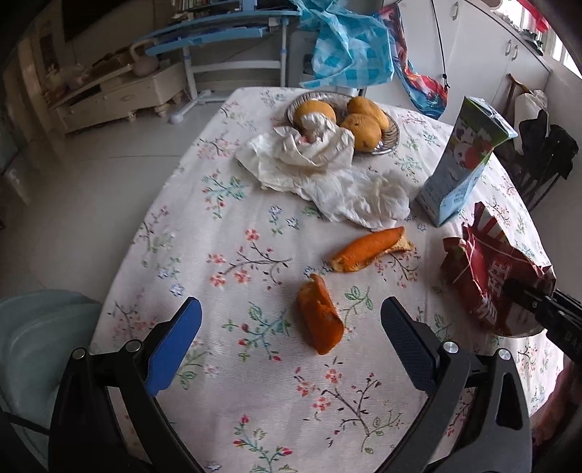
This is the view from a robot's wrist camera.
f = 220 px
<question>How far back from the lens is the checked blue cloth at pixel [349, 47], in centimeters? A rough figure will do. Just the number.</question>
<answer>71</answer>
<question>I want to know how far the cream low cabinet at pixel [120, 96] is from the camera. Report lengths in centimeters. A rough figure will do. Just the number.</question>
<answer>94</answer>
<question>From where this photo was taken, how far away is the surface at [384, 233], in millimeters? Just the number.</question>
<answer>163</answer>
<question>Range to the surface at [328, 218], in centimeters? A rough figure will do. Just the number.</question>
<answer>18</answer>
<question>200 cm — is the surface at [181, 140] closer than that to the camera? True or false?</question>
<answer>True.</answer>
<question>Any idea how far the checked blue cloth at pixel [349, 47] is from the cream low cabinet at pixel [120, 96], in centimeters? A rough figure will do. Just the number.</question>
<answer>139</answer>
